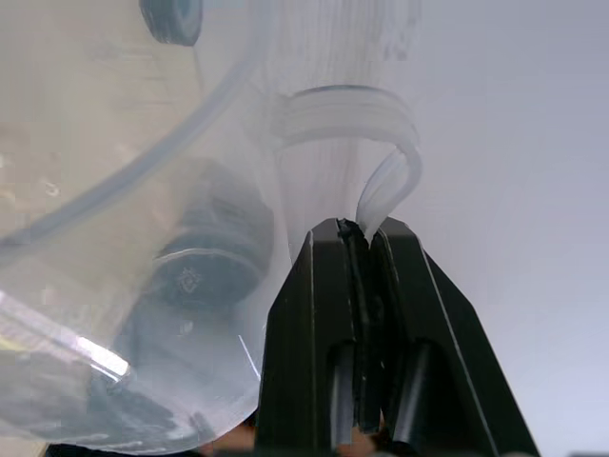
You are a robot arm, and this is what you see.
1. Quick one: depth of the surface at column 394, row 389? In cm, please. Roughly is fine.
6 centimeters.
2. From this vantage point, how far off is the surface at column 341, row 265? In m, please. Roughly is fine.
0.07 meters.
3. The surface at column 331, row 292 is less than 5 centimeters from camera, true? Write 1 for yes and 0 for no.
0
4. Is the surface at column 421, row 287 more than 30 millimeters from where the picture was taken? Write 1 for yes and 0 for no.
1
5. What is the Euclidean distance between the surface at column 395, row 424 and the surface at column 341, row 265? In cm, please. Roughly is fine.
3 centimeters.
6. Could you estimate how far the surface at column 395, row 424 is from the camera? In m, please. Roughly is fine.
0.06 meters.
